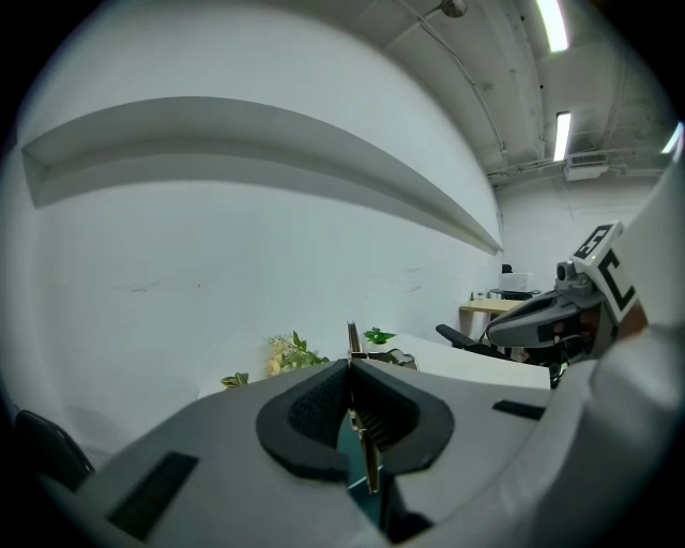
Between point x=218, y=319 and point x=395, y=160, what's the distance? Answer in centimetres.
77.9 cm
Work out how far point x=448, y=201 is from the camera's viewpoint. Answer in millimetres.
844 mm
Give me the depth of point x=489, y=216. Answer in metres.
1.683 m
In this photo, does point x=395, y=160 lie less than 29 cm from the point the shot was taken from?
no
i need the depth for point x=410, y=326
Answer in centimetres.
78.3 cm
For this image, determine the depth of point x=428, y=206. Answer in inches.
36.5 in
